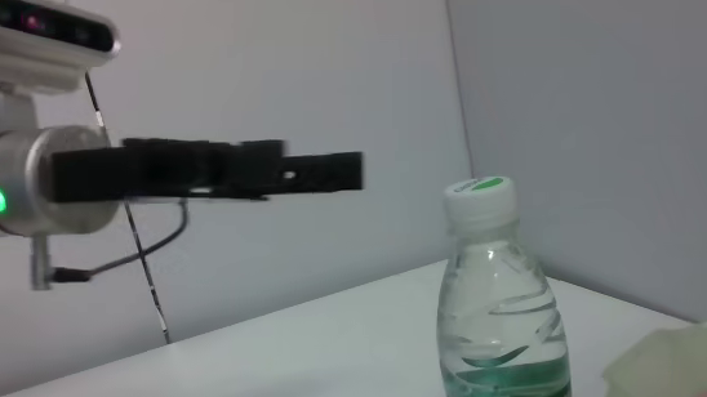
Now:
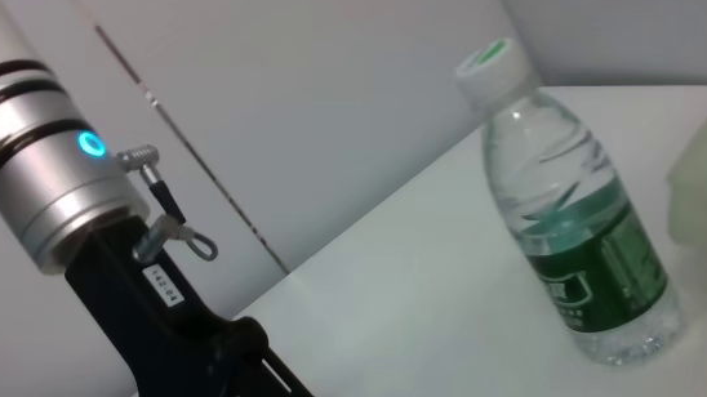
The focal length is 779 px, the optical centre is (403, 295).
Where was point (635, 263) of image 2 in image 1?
out of view
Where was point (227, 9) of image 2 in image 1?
[215, 70]
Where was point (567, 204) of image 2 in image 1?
[510, 363]
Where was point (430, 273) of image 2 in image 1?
[326, 393]
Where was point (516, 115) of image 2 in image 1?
[491, 254]
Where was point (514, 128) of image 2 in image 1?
[483, 266]
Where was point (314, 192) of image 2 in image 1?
[231, 274]
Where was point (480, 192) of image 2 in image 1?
[400, 331]
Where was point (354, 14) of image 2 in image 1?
[335, 124]
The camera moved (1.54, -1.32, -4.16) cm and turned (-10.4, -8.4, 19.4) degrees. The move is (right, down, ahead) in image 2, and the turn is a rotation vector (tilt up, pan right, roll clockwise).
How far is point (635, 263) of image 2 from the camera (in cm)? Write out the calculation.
In image 1: out of view, so can't triangulate
Depth by eye ≈ 38.7 cm
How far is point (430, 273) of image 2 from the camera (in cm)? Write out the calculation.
In image 1: (326, 393)
Lens distortion: small
Without the rotation = (326, 393) rotated by (10.4, 8.4, -19.4) degrees = (452, 254)
Parallax in x = 452 - 430 = 22 px
Pixels from centre = 452 - 403 = 49 px
Depth = (focal length · move right - pixels from centre · move ahead) / parallax = (779 · 1.54 - 49 · (-4.16)) / 22 = (1199.66 - (-203.84)) / 22 = 1403.5 / 22 = 63.8 cm
